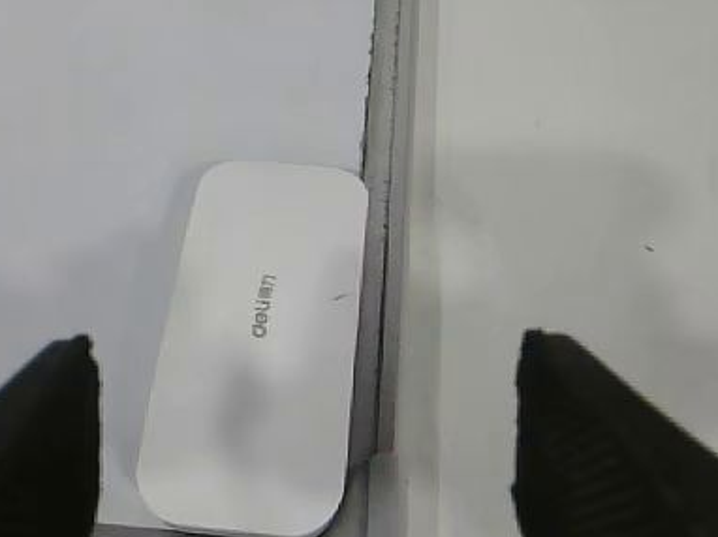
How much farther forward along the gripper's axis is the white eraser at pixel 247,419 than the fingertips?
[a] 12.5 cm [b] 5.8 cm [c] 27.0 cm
a
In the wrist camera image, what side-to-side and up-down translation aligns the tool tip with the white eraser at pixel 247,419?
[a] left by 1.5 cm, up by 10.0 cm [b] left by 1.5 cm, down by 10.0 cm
b
